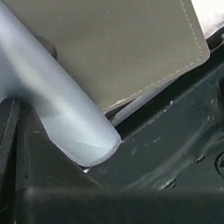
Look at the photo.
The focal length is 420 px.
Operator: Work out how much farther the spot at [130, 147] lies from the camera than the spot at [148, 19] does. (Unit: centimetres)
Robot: 9.2 centimetres.
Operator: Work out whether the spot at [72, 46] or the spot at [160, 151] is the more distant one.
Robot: The spot at [160, 151].
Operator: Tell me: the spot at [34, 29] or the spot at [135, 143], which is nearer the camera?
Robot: The spot at [34, 29].
